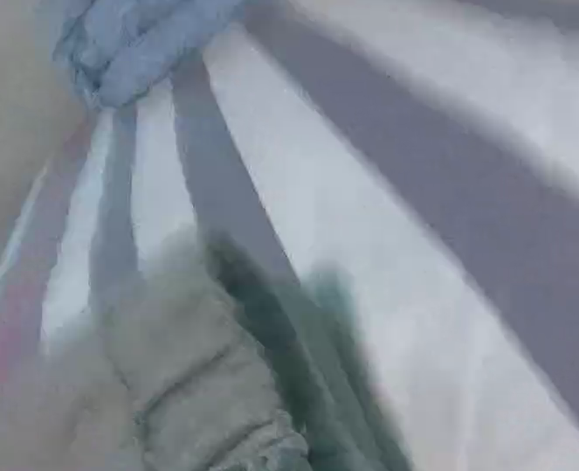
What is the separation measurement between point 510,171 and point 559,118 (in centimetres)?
3.5

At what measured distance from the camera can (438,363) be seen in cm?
21.4

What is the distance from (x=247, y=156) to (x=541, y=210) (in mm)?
260

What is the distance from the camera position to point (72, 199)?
0.784 meters

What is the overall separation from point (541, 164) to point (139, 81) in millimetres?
649

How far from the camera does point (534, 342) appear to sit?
0.634 feet

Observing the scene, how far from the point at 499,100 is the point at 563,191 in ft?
0.277

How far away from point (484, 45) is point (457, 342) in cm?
20.4

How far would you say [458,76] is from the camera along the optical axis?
1.119ft

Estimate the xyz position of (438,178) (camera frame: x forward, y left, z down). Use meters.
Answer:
(0.287, -0.066, -0.027)

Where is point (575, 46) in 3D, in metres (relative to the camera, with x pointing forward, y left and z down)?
(0.290, -0.138, -0.099)

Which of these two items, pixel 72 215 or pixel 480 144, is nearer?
pixel 480 144

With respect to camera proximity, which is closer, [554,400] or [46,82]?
[554,400]

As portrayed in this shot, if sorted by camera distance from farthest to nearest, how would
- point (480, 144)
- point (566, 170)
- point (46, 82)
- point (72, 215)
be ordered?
point (46, 82) > point (72, 215) > point (480, 144) > point (566, 170)

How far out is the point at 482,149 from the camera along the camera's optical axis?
0.923 ft

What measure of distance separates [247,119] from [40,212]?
1.612ft

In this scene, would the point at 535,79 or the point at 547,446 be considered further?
the point at 535,79

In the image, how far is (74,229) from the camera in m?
0.669

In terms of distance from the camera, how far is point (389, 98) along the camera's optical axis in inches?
14.70

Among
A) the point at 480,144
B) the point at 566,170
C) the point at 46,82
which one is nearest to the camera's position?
the point at 566,170

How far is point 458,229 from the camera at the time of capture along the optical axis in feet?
0.836

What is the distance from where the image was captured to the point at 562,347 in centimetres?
18.5

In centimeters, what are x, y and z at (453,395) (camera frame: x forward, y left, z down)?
(20.1, -5.3, 5.0)
